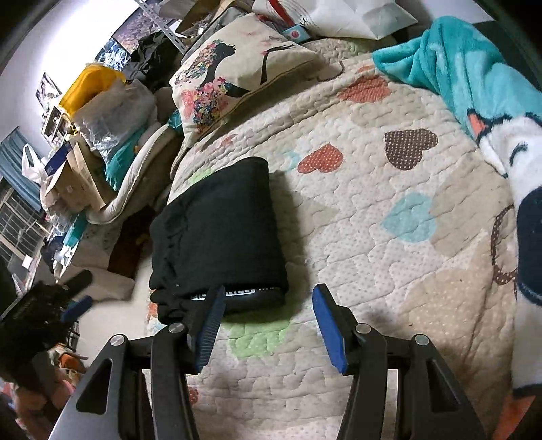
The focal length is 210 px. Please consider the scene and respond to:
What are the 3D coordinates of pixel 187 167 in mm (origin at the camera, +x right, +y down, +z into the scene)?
(-205, -167, 484)

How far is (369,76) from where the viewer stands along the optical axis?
10.41 inches

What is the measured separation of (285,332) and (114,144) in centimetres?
84.1

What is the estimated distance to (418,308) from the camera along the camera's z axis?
11.9 cm

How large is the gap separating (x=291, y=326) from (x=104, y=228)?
51.22 inches

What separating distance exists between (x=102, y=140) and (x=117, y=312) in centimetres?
104.1

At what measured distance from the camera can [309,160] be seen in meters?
0.27

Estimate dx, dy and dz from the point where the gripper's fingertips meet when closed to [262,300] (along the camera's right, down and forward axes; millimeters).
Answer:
(-6, 17, 33)

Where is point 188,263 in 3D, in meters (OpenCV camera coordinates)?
(-0.085, 0.032, 0.209)

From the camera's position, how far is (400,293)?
13.5cm

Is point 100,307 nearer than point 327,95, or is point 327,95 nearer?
point 327,95

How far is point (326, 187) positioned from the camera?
0.770ft

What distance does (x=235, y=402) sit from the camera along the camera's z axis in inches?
5.69

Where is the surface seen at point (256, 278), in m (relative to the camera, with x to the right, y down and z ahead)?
(-0.009, 0.036, 0.164)

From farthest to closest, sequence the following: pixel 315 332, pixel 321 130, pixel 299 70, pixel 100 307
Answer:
pixel 100 307, pixel 299 70, pixel 321 130, pixel 315 332

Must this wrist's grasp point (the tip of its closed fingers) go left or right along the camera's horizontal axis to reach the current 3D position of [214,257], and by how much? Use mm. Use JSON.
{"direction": "left", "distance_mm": 51}

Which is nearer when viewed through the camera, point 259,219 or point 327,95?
point 259,219

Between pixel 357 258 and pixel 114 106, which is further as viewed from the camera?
pixel 114 106

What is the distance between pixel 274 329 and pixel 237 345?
42mm

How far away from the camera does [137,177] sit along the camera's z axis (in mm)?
579

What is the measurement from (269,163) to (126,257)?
47.39 inches

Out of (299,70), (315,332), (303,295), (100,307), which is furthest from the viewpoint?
(100,307)

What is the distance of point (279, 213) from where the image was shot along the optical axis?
0.25m

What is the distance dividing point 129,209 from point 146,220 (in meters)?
0.61

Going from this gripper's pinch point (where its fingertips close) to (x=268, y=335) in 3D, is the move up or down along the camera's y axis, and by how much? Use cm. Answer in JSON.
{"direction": "down", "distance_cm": 5.6}

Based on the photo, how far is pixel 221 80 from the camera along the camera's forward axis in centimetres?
37.0

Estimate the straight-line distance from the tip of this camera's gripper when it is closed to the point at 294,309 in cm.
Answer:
6.0
